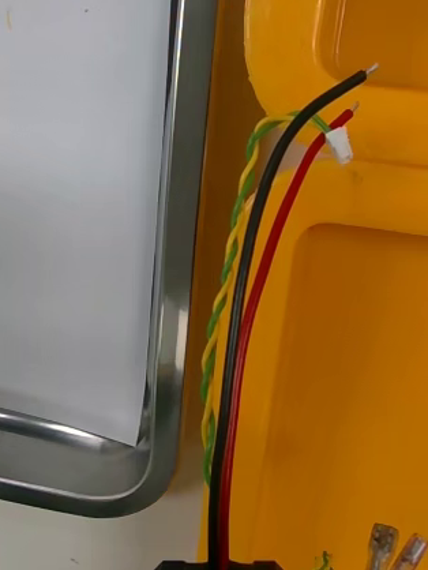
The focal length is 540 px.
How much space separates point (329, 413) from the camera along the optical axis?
0.21m

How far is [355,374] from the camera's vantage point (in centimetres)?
20.8

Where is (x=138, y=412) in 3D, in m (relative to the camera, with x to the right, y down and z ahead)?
(-0.032, 0.054, 0.227)

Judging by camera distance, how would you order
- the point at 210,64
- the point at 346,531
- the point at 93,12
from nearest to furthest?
1. the point at 210,64
2. the point at 93,12
3. the point at 346,531

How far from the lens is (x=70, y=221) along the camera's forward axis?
0.21 meters

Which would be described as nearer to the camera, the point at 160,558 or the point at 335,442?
the point at 335,442

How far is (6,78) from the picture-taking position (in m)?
0.20

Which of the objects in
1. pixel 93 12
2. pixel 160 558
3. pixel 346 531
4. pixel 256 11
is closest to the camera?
pixel 256 11

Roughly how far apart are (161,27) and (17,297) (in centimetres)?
11.8

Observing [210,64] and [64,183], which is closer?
[210,64]

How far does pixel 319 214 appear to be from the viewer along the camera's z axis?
128mm

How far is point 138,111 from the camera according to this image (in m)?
0.19

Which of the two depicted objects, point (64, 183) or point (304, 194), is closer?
point (304, 194)

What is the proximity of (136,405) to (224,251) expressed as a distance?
77mm

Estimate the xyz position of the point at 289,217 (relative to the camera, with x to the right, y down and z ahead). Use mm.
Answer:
(18, -16, 130)

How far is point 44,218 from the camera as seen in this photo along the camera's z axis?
0.693ft

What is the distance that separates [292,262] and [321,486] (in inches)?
5.19

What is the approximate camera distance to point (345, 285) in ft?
0.65

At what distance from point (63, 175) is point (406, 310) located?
0.14 meters

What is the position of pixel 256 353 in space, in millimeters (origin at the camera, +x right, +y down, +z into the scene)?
(11, 18, 143)

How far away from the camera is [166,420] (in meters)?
0.20

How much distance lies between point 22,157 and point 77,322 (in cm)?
6.7

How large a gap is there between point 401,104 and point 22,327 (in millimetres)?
174
